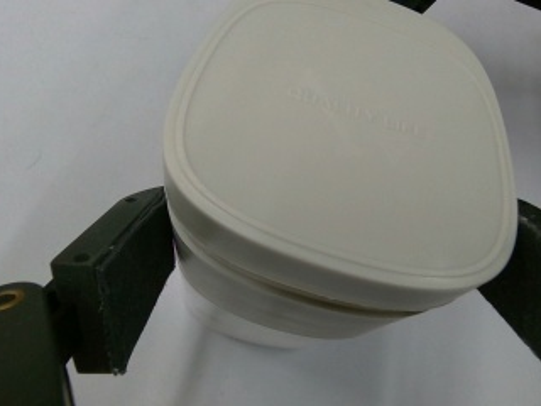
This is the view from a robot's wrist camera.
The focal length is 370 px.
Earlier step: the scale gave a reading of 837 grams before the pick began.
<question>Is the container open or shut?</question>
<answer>The container is shut.</answer>
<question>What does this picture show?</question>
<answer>It shows an off-white lidded container between the dark fingers of a gripper, over a plain pale surface.</answer>
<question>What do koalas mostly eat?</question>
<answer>Koalas mostly eat eucalyptus leaves.</answer>
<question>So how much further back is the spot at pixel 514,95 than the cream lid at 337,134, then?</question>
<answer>around 192 millimetres</answer>
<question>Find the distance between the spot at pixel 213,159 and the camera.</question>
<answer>around 66 millimetres</answer>
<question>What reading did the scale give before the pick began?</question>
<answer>837 grams</answer>
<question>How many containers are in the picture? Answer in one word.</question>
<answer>One</answer>
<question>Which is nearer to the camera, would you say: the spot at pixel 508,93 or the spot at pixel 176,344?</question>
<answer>the spot at pixel 176,344</answer>
